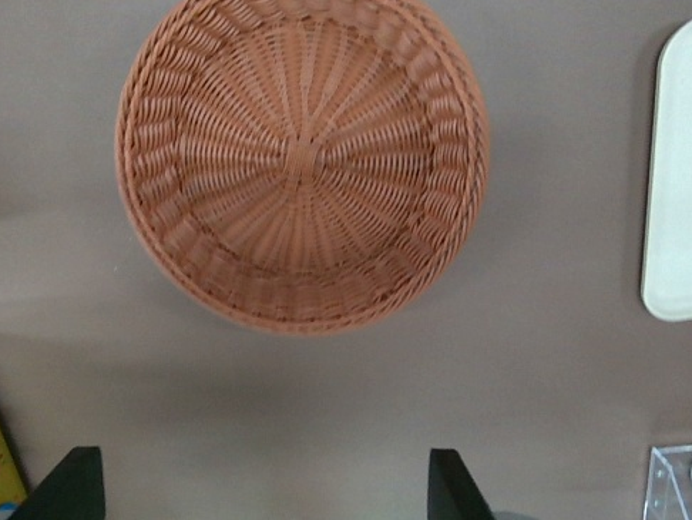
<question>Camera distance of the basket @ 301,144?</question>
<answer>475 mm</answer>
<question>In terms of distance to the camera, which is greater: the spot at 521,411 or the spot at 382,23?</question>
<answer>the spot at 521,411</answer>
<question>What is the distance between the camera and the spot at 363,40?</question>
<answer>443 mm</answer>
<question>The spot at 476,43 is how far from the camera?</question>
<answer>460 mm</answer>
